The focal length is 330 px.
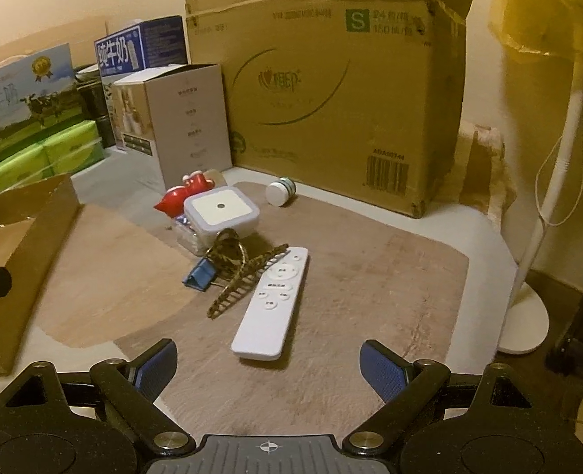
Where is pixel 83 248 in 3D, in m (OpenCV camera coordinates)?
(-0.271, 0.011, 0.374)

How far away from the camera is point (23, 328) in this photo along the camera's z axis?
10.08 inches

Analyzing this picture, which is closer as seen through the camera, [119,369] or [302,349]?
[119,369]

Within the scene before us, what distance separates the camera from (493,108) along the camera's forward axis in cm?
75.3

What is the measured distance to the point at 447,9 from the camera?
29.6cm

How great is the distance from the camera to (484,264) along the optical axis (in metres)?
0.34

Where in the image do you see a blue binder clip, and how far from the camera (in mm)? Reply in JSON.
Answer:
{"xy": [198, 278], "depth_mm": 308}

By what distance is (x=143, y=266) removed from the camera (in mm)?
344

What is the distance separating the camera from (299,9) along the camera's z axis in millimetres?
339

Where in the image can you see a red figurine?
(180, 197)

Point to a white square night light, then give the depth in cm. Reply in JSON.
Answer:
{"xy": [221, 213], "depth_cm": 31.8}

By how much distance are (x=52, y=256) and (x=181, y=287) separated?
0.21 meters

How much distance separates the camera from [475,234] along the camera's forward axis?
1.220 ft

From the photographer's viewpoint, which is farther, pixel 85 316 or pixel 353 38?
pixel 353 38

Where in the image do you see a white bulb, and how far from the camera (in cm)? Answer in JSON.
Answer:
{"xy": [280, 191], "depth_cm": 42.3}

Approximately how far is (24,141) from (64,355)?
1.800 feet

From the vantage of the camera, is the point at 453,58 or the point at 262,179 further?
the point at 262,179

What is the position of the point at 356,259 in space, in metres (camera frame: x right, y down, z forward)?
(0.068, 0.023, 0.342)

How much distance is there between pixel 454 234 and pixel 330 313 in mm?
201

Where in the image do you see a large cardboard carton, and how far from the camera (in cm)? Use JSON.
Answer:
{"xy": [332, 103], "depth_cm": 38.9}

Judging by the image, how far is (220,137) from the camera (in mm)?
508

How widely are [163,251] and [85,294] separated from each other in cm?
10.4

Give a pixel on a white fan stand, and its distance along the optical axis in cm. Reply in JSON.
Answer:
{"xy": [527, 320], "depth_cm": 77.5}
